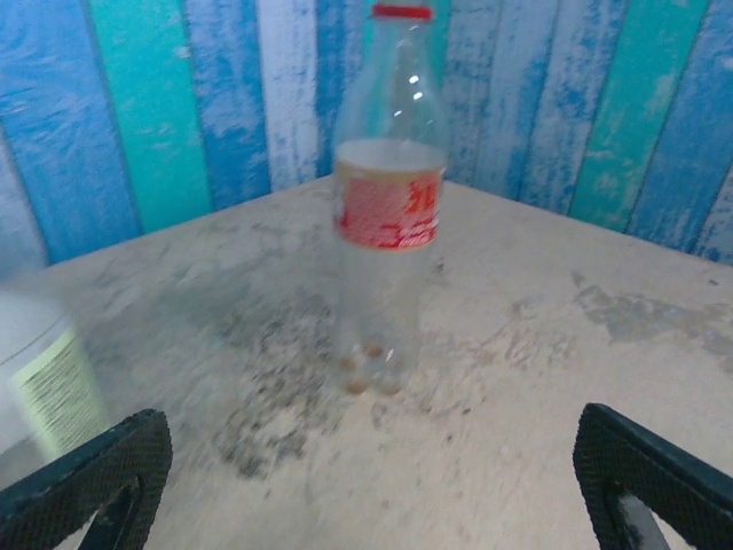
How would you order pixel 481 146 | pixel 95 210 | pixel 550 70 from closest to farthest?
pixel 95 210, pixel 550 70, pixel 481 146

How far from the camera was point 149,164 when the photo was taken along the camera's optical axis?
49.2cm

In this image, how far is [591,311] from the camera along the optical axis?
1.360 feet

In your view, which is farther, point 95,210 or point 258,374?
point 95,210

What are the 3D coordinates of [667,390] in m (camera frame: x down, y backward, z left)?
(0.085, -0.330, -0.223)

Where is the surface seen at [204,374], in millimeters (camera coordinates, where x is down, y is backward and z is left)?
(70, -319, 118)

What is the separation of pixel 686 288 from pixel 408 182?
39.2 cm

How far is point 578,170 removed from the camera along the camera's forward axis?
2.068ft

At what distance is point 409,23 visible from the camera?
0.676 ft

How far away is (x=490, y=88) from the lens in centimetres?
67.0

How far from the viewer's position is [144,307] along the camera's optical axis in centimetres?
38.2

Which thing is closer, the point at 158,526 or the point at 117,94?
the point at 158,526

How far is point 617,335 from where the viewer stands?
38.4 cm

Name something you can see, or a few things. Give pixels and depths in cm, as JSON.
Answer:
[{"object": "red bottle", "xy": [387, 229], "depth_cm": 23.8}]

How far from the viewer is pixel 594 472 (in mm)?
87

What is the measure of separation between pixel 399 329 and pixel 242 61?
0.417 m

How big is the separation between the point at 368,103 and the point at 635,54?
48.8 cm

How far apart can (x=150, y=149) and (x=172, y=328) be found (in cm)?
23.5
